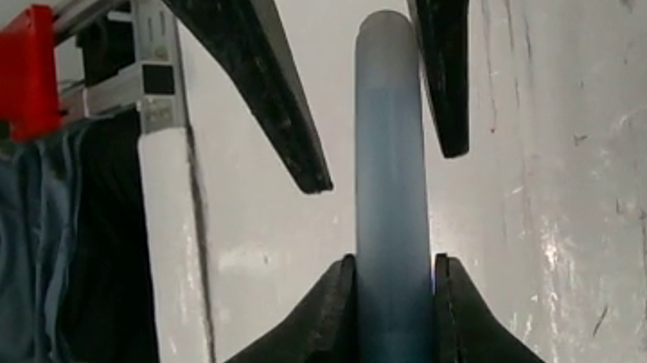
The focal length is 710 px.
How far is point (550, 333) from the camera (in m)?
0.378
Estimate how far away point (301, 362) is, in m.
0.089
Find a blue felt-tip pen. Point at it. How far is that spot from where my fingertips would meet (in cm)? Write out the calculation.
Where the fingertips would meet: pixel (400, 269), depth ≈ 14.9 cm
Blue felt-tip pen: pixel (392, 191), depth ≈ 13.6 cm
Forward = object depth - fingertip depth = 13.6 - 14.9 = -1.3 cm
Right of the fingertips ≈ -0.1 cm
Down from the fingertips ≈ -1.7 cm
Total distance = √(forward² + right² + down²) = √((-1.3)² + (-0.1)² + (-1.7)²) = 2.1 cm
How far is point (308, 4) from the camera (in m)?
0.526
